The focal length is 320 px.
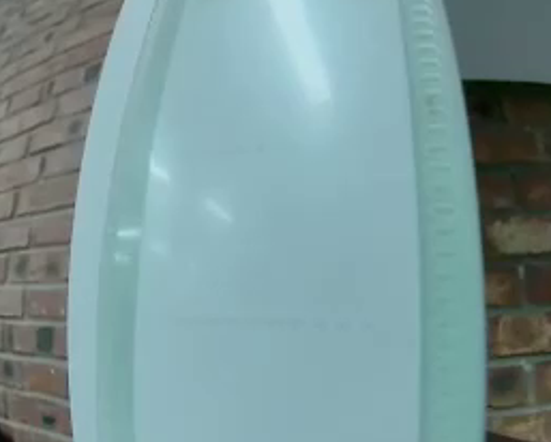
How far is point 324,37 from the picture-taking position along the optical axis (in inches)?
2.88

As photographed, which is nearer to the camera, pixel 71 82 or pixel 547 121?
pixel 547 121

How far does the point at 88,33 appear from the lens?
60.9 cm

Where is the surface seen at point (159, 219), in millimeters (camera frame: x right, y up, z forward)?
(-25, 1, 69)

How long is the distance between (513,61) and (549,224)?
19.8cm

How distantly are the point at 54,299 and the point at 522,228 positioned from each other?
661 mm

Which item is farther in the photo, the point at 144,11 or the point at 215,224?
the point at 144,11

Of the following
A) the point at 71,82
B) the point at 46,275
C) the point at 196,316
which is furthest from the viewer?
the point at 71,82

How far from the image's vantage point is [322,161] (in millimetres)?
66

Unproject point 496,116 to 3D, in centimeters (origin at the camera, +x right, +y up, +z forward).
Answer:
(28.4, 14.5, 36.6)

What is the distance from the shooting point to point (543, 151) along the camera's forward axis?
339mm

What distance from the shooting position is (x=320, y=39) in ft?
0.240

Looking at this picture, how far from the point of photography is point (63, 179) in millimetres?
511

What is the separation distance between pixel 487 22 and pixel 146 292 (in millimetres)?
345

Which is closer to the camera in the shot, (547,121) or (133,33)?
(133,33)

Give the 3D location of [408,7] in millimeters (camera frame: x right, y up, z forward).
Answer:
(32, 55, 71)

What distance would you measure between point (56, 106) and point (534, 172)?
794 mm

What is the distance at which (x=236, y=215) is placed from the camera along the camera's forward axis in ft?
0.215

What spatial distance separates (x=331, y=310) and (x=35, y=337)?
0.583 metres

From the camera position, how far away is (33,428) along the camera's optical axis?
0.411m

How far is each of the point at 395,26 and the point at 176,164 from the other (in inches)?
2.37

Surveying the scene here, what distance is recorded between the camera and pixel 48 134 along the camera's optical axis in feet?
1.821

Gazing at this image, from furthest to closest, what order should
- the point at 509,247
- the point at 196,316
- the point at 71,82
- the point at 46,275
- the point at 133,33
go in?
the point at 71,82, the point at 46,275, the point at 509,247, the point at 133,33, the point at 196,316
